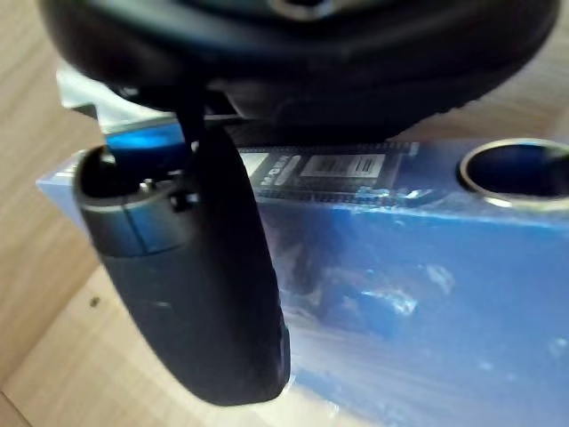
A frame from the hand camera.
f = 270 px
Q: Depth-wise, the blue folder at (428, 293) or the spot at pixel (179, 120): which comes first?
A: spot at pixel (179, 120)
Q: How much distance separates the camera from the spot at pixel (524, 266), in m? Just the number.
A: 0.065
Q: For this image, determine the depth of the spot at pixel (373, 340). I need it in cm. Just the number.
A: 11.7
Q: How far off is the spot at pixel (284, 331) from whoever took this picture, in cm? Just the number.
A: 8.5
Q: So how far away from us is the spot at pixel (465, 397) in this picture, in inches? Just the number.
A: 5.0
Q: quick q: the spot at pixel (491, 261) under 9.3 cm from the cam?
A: yes
